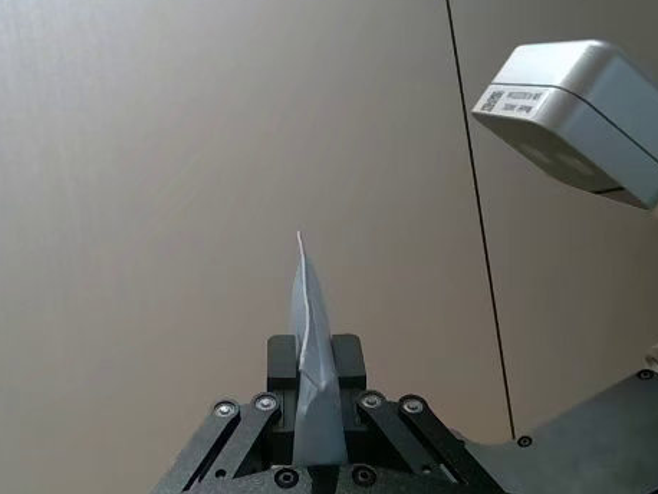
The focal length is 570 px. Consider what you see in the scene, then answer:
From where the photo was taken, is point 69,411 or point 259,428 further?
point 69,411

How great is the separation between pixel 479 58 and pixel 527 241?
0.207m

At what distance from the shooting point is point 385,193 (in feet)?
1.802

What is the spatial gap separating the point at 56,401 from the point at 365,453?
0.320 meters

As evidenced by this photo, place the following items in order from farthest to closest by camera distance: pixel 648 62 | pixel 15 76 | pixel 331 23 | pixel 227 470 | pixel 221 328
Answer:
pixel 648 62, pixel 331 23, pixel 221 328, pixel 15 76, pixel 227 470

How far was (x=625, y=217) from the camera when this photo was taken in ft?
2.355

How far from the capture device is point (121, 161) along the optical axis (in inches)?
16.78

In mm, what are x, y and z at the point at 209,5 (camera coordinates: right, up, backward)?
(-102, 205, -472)

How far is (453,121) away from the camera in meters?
0.597

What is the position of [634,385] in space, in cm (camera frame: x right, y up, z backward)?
(10.8, -4.9, -20.5)

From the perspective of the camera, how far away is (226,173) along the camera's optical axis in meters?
0.469

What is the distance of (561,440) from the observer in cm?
19.9

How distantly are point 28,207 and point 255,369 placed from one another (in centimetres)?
21.6

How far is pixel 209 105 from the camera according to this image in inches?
18.33

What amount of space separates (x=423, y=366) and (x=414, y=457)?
0.430 metres

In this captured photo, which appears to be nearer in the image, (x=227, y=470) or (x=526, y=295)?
(x=227, y=470)

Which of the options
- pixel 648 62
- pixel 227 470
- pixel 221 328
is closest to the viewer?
pixel 227 470

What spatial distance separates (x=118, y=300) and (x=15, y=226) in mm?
90

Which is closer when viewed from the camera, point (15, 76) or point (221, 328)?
point (15, 76)

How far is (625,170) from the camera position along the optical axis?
133mm

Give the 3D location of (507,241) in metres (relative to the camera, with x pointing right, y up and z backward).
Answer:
(0.192, 0.005, -0.623)

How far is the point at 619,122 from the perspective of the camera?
0.131m

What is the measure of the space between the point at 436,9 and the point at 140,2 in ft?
1.008
